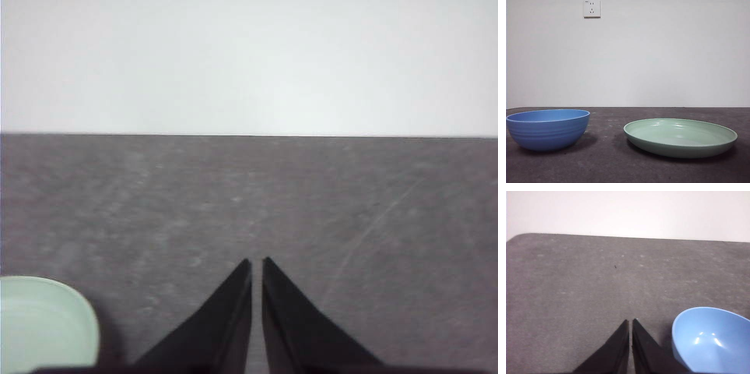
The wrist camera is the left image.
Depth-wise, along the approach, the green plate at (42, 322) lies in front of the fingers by 12 centimeters.
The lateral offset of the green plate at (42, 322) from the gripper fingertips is 17 centimeters to the left.
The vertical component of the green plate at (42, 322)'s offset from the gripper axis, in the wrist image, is 13 centimeters down.
